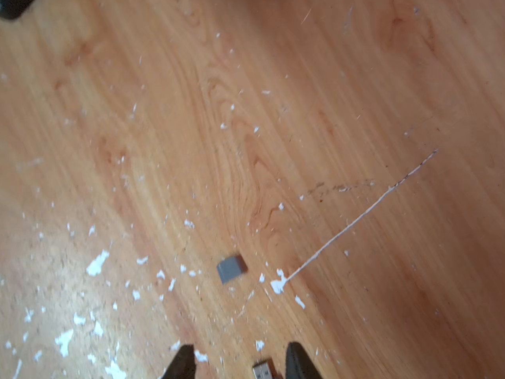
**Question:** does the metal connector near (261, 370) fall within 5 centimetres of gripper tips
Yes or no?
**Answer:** No.

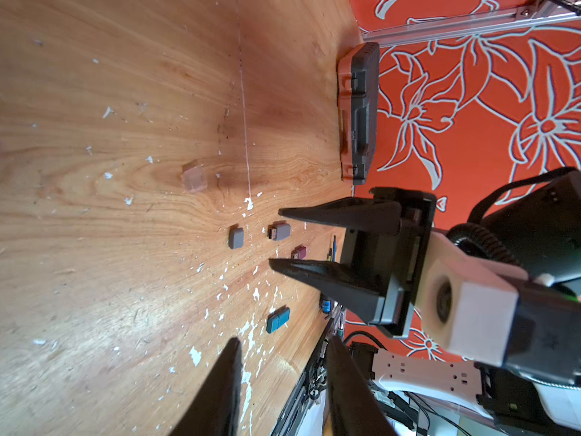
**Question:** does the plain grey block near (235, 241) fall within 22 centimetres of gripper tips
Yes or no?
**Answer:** Yes.

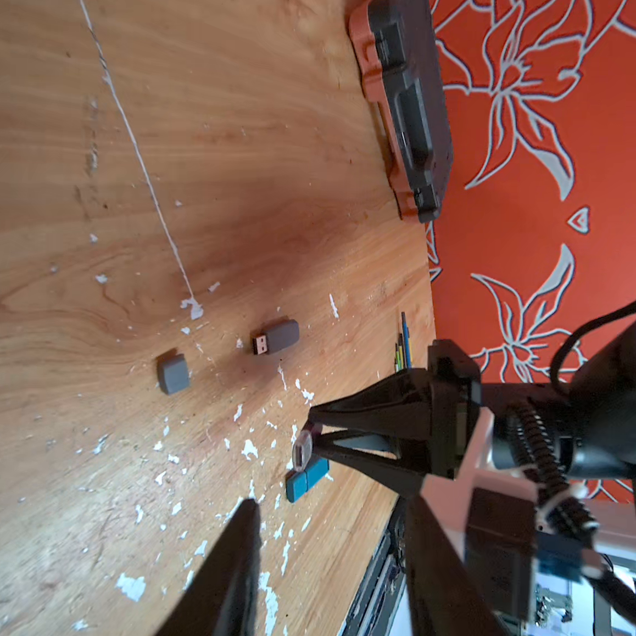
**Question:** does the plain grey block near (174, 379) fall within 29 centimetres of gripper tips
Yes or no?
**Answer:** Yes.

